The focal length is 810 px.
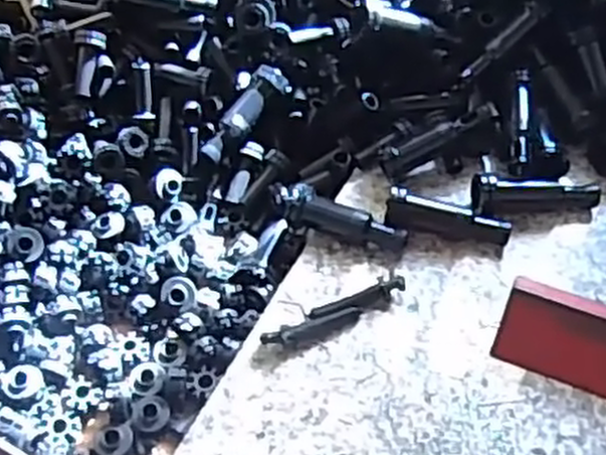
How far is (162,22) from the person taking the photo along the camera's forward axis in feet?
1.633

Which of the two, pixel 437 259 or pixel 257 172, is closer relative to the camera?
pixel 437 259

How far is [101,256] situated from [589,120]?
29.0 cm

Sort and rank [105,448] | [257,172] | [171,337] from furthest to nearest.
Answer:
[257,172] > [171,337] > [105,448]

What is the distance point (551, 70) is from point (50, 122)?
0.298 metres

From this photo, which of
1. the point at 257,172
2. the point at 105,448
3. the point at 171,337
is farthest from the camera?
the point at 257,172

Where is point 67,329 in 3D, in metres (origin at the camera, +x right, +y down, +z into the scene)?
(-0.128, 0.056, 0.434)

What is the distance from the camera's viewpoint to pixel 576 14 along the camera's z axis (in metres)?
0.479

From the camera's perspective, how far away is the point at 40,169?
1.483ft

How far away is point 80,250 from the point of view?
0.448 metres

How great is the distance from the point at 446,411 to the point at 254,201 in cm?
16.7

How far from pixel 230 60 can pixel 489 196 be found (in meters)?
0.174

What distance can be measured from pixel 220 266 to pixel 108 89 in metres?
0.130

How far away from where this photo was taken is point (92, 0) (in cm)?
48.9

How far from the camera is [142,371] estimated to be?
420mm

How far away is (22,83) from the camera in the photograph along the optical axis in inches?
18.26

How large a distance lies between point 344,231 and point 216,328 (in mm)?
86

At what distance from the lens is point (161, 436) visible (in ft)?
1.328

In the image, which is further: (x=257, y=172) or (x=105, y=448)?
(x=257, y=172)

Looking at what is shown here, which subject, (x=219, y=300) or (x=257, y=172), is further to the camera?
(x=257, y=172)

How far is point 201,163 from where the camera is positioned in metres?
0.488

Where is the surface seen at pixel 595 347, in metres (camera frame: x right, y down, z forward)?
(0.136, 0.056, 0.392)

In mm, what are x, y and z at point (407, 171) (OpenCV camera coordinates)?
(59, -32, 463)
